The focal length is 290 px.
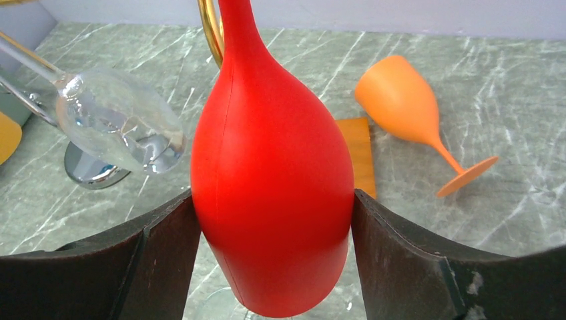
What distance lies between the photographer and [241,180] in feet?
0.321

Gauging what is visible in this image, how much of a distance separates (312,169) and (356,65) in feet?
1.353

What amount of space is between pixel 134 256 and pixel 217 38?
0.494 feet

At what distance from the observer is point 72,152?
19.25 inches

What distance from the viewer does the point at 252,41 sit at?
8.7 centimetres

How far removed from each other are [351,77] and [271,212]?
0.402 meters

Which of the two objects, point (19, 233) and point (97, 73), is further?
point (19, 233)

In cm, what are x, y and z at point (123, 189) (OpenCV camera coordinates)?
(-26.1, 4.8, 45.7)

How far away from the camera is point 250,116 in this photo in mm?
93

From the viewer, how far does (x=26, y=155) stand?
0.540m

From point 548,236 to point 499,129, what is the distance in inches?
5.40

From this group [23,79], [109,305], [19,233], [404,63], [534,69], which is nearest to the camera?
[109,305]

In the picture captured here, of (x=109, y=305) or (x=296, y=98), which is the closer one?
(x=109, y=305)

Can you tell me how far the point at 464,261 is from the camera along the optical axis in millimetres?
53

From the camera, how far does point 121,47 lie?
633mm

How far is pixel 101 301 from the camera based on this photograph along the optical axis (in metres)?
0.067

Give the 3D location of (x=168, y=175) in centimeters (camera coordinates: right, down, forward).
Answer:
(-18.6, 2.5, 45.0)
